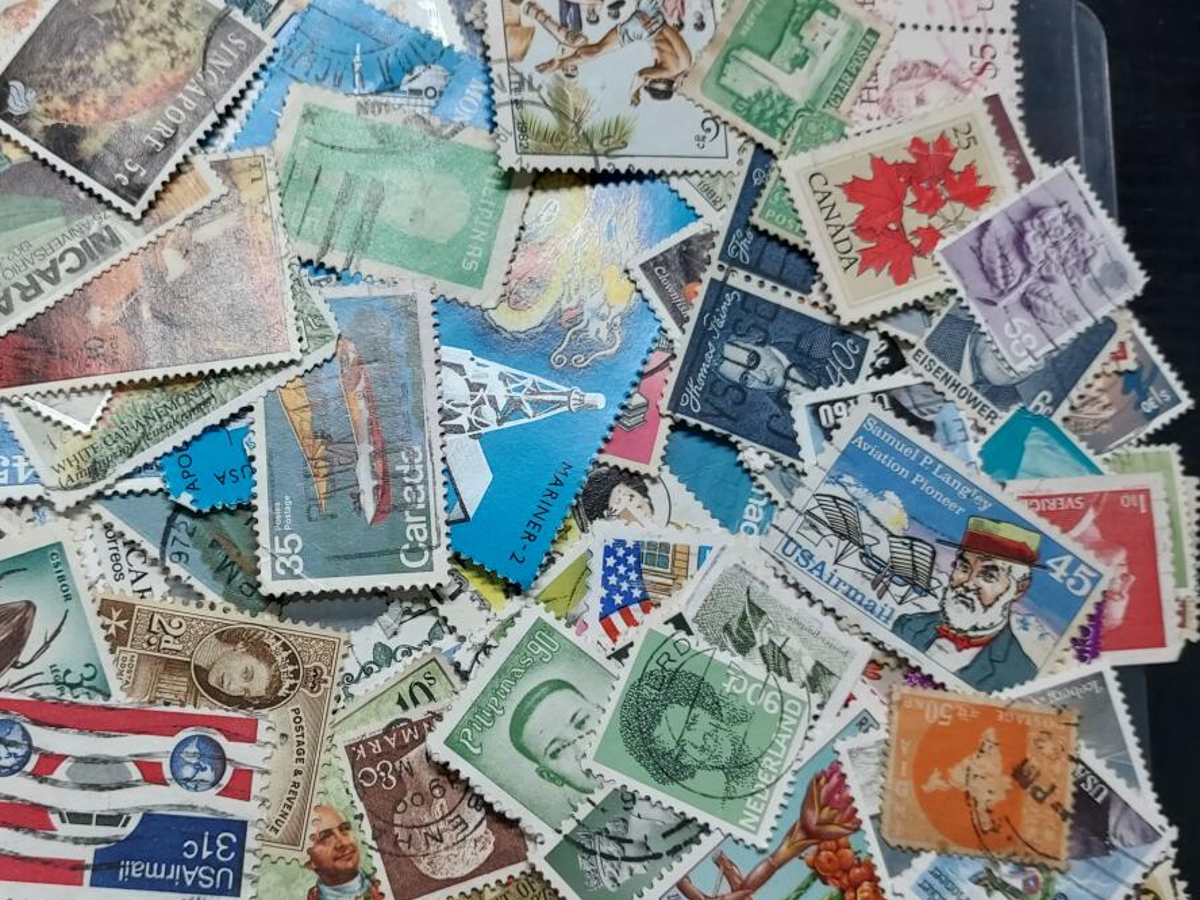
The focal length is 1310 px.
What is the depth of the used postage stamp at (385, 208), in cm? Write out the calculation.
Opposite edges: (272, 151), (521, 219)
Real size ~ 3.4 cm
Apparent size = sqrt((521 - 272)**2 + (219 - 151)**2) = 258 px
Distance = focal length * real size / apparent size = 1310 * 3.4 / 258 = 17.3 cm
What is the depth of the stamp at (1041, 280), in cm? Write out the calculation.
Opposite edges: (973, 316), (1111, 218)
Real size ~ 2.3 cm
Apparent size = sqrt((1111 - 973)**2 + (316 - 218)**2) = 169 px
Distance = focal length * real size / apparent size = 1310 * 2.3 / 169 = 17.8 cm
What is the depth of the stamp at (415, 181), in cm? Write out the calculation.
Opposite edges: (271, 146), (523, 215)
Real size ~ 3.4 cm
Apparent size = sqrt((523 - 271)**2 + (215 - 146)**2) = 261 px
Distance = focal length * real size / apparent size = 1310 * 3.4 / 261 = 17.1 cm
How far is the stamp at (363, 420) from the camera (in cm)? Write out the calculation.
Opposite edges: (341, 285), (355, 593)
Real size ~ 3.9 cm
Apparent size = sqrt((355 - 341)**2 + (593 - 285)**2) = 308 px
Distance = focal length * real size / apparent size = 1310 * 3.9 / 308 = 16.6 cm
